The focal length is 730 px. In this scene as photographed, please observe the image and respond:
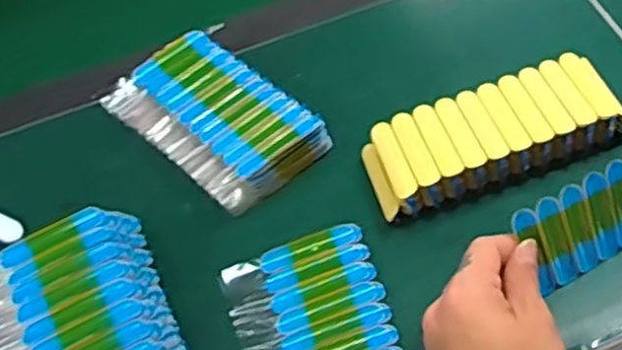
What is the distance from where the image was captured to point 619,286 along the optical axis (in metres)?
0.42

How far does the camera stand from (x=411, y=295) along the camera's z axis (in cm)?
44.8

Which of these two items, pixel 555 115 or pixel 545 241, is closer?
pixel 545 241

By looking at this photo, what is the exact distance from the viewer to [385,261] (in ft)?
1.53

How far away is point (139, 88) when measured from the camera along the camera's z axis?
593mm

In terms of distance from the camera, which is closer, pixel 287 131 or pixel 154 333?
pixel 154 333

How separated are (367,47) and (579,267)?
259 mm

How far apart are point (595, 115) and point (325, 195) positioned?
0.19 meters

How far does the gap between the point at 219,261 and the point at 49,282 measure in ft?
0.32

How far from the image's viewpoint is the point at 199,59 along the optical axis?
591 millimetres

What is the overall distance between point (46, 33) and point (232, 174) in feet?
3.22

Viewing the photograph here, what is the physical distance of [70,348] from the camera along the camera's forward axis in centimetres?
44.2

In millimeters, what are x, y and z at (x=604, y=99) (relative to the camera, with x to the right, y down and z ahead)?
(194, -51, 459)

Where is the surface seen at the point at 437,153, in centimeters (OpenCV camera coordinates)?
(8.1, -1.4, 46.1)

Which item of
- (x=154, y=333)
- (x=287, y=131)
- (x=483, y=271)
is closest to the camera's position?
(x=483, y=271)

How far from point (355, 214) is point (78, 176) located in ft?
0.73

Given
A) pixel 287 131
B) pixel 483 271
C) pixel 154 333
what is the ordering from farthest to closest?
pixel 287 131 > pixel 154 333 > pixel 483 271

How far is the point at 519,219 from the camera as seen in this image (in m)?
0.39

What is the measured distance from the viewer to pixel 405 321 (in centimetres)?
43.7

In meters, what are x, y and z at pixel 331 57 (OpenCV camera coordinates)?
(0.019, -0.093, 0.593)

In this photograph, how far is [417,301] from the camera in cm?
44.6

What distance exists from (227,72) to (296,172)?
0.11m

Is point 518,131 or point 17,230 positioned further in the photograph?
point 17,230
